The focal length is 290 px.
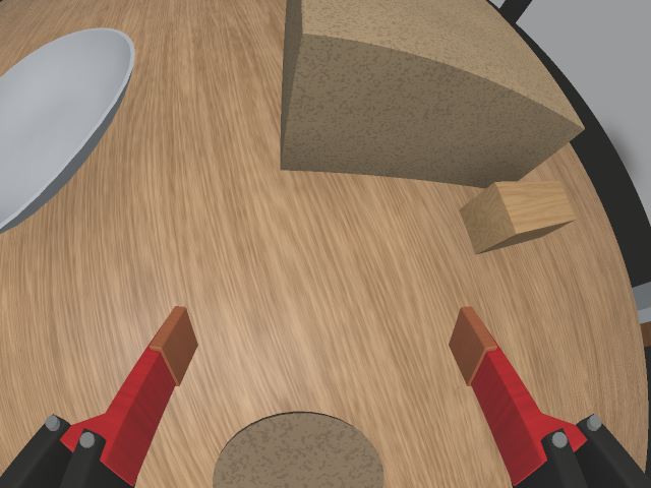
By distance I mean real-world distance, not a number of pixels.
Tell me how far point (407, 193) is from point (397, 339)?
0.293 ft

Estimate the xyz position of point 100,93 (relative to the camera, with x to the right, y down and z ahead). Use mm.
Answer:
(-166, -111, 146)

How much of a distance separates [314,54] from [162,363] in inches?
4.64

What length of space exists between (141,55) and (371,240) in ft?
0.803

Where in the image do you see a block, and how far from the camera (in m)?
[515, 214], 0.142 m

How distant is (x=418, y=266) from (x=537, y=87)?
0.127 meters

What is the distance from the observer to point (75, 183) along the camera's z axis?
0.131 m

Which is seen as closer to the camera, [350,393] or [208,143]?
[350,393]

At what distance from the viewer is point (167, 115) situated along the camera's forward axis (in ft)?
0.525

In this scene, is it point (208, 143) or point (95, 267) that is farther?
point (208, 143)

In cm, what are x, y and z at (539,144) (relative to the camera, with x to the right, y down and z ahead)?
(13.4, -6.2, 13.9)

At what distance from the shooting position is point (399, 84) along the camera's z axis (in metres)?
0.105

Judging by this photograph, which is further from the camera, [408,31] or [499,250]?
[499,250]

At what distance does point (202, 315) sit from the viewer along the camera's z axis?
0.127 meters

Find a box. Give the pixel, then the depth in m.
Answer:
[416,93], 0.109 m

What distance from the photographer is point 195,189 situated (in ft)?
0.484

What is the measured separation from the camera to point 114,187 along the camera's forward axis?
0.137 meters

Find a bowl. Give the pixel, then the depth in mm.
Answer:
(57, 115), 138 mm

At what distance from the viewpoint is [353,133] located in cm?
13.5

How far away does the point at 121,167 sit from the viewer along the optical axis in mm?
142
